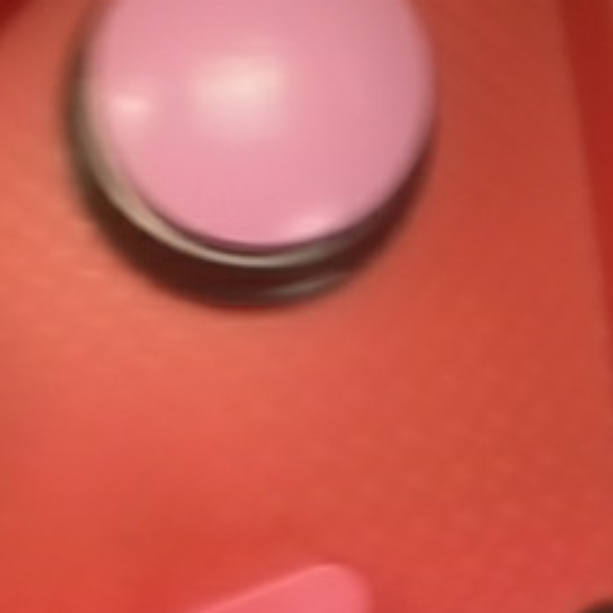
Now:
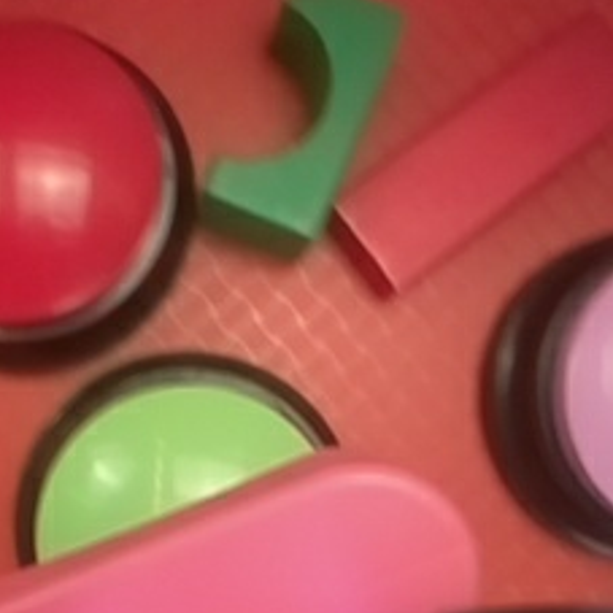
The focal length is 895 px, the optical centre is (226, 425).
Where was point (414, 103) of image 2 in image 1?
out of view
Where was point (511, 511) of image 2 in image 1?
[144, 290]
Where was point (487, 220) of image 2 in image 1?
out of view
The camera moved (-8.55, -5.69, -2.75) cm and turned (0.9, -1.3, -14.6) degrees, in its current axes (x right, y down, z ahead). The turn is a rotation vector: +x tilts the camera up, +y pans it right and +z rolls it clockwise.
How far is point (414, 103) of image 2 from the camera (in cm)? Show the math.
Same point in image 1: out of view, so can't triangulate
Depth by eye ≈ 24.3 cm
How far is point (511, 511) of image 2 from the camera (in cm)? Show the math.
Same point in image 1: (144, 290)
Lens distortion: small
With the camera's turn undone = (144, 290) rotated by (-0.9, 1.3, 14.6) degrees = (199, 291)
Shift in x = 199 − 511 = -312 px
Pixels from centre = 199 − 226 = -27 px
Depth = (focal length × move right − pixels from centre × move ahead) ÷ shift = (895 × (-8.55) − (-27) × (-2.75)) ÷ (-312) = (-7652.25 − 74.25) ÷ (-312) = -7726.5 ÷ (-312) = 24.8 cm
